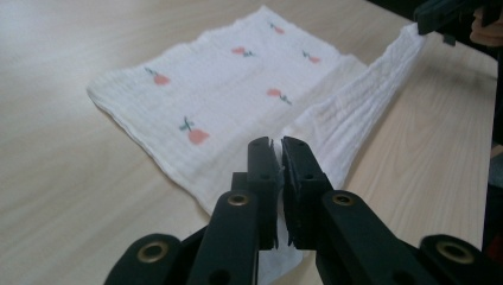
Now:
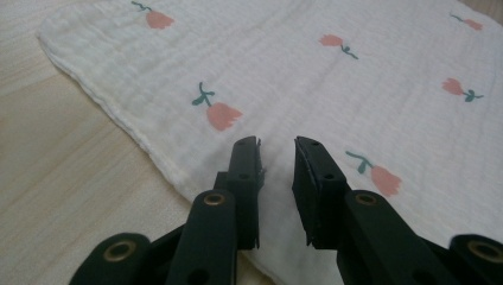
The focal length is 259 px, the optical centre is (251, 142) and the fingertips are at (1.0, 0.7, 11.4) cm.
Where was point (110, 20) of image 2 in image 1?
[132, 80]
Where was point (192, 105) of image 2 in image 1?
[179, 130]
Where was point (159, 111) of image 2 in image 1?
[159, 132]
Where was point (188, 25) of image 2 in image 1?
[179, 83]
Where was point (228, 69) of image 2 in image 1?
[203, 109]
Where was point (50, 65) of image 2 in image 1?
[94, 106]
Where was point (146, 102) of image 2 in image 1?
[151, 127]
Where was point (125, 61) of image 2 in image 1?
[139, 103]
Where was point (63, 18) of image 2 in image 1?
[103, 78]
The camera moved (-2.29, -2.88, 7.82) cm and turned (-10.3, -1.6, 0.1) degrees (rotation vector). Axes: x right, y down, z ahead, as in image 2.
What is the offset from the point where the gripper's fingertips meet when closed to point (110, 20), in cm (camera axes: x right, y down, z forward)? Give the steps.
Match in image 1: (132, 80)
Lens distortion: small
With the camera's turn undone = (132, 80) rotated by (10.3, 1.6, -0.1) degrees = (133, 29)
Disparity in x = 133 − 110 = 23 px
Pixels from centre = 133 − 251 = -118 px
Depth = (focal length × move right − pixels from centre × move ahead) ÷ disparity = (259 × (-2.29) − (-118) × 7.82) ÷ 23 = (-593.11 − (-922.76)) ÷ 23 = 329.65 ÷ 23 = 14.3 cm
Right of the camera = (x − centre x) × depth ÷ focal length = (110 − 251) × 14.3 ÷ 259 = -7.8 cm
Down from the camera = (y − centre y) × depth ÷ focal length = (20 − 142) × 14.3 ÷ 259 = -6.7 cm
Offset = (right, down, depth) − fingertips = (-7.8, -6.7, 14.3) − (1.0, 0.7, 11.4) = (-8.8, -7.4, 2.9) cm
Is that point where the fingertips would close? no
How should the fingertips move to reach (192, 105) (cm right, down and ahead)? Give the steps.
Match in image 1: (179, 130)
Lens distortion: small
With the camera's turn undone = (179, 130) rotated by (10.3, 1.6, -0.1) degrees = (185, 83)
Disparity in y = 83 − 105 = -22 px
Pixels from centre = 83 − 142 = -59 px
Depth = (focal length × move down − pixels from centre × move ahead) ÷ disparity = (259 × (-2.88) − (-59) × 7.82) ÷ (-22) = (-745.92 − (-461.38)) ÷ (-22) = -284.54 ÷ (-22) = 12.9 cm
Right of the camera = (x − centre x) × depth ÷ focal length = (192 − 251) × 12.9 ÷ 259 = -2.9 cm
Down from the camera = (y − centre y) × depth ÷ focal length = (105 − 142) × 12.9 ÷ 259 = -1.8 cm
Offset = (right, down, depth) − fingertips = (-2.9, -1.8, 12.9) − (1.0, 0.7, 11.4) = (-3.9, -2.5, 1.5) cm
Is that point where the fingertips would close? no
